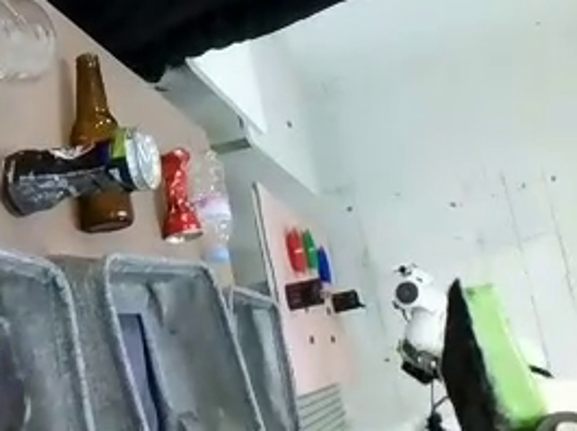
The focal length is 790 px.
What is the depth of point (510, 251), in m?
3.286
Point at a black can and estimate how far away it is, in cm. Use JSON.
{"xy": [72, 173], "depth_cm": 64.5}
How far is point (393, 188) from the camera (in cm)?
355.6
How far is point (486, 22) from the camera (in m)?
3.343
